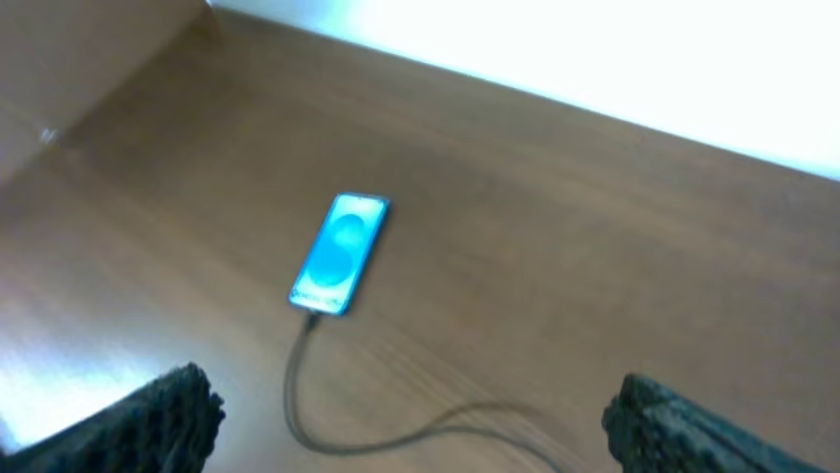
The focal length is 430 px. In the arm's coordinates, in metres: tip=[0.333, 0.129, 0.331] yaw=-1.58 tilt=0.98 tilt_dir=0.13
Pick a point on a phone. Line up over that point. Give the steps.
Phone: at (331, 273)
Going straight down, the gripper lands at: (492, 464)
Gap right in the picture ≈ -0.175 m
Gap up in the picture ≈ 0.201 m
Picture right, in the arm's axes = (cos(yaw), sin(yaw)) = (cos(-1.58), sin(-1.58)) = (-0.009, -1.000)
Picture up, in the arm's axes = (-sin(yaw), cos(yaw)) = (1.000, -0.009)
Move = gap right × picture right + gap up × picture up = -0.175 × (-0.009, -1.000) + 0.201 × (1.000, -0.009) = (0.203, 0.173) m
Goal = tip + move = (0.333, 0.129) + (0.203, 0.173) = (0.536, 0.302) m
Length of the move = √(0.203² + 0.173²) = 0.267 m
Already lined up (within 0.02 m)? 0.267 ≥ 0.02, so no
